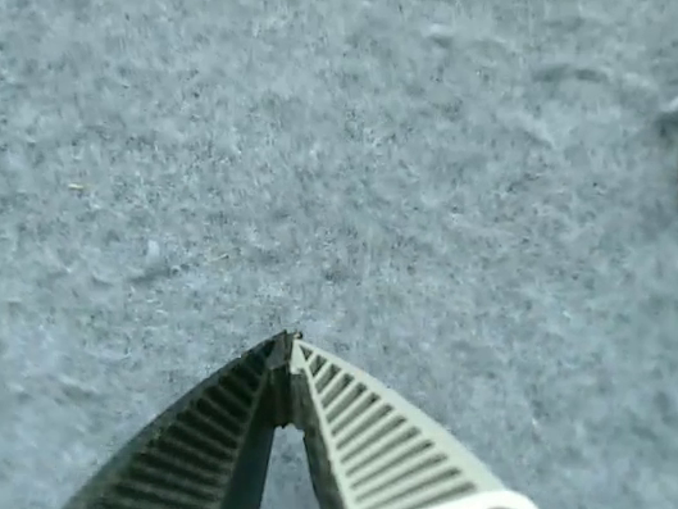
Tell me the distance from the viewpoint to the surface at (x=21, y=95). Answer: ~5.9 in
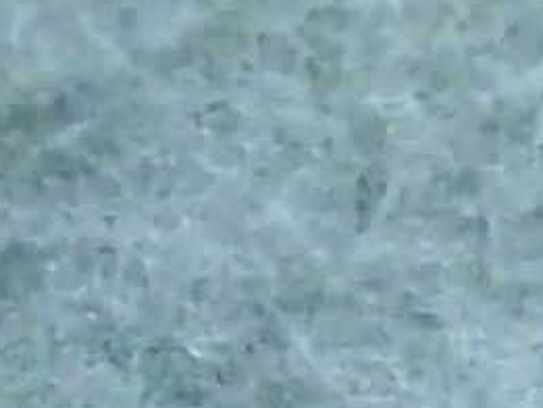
Tell me the distance from the viewpoint to the surface at (x=485, y=19). Answer: ~4.3 in
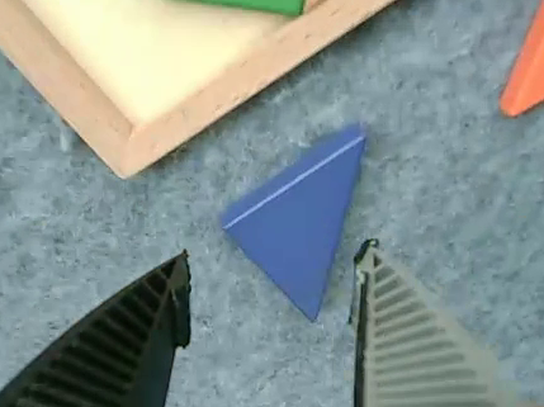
Tell me the distance from the viewpoint to the small blue triangle at (x=298, y=219). Answer: ~6.2 in
